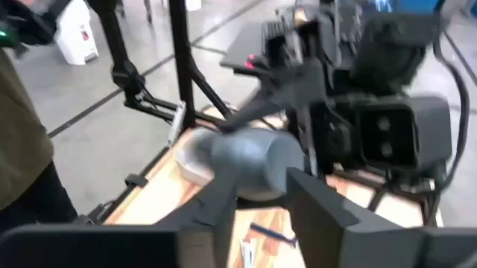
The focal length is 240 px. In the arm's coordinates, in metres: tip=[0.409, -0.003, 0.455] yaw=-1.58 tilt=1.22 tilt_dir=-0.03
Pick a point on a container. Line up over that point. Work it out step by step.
Container: pixel (246, 161)
Going straight down, the gripper lands at: (256, 200)
Gap right in the picture ≈ -0.006 m
Gap up in the picture ≈ 0.016 m
Picture right, in the arm's axes = (cos(yaw), sin(yaw)) = (cos(-1.58), sin(-1.58)) = (-0.009, -1.000)
Picture up, in the arm's axes = (-sin(yaw), cos(yaw)) = (1.000, -0.009)
Move = gap right × picture right + gap up × picture up = -0.006 × (-0.009, -1.000) + 0.016 × (1.000, -0.009) = (0.016, 0.006) m
Target = tip + move = (0.409, -0.003) + (0.016, 0.006) = (0.425, 0.003) m
Length of the move = √(0.016² + 0.006²) = 0.017 m
Lined up already (within 0.02 m)? 0.017 < 0.02, so yes
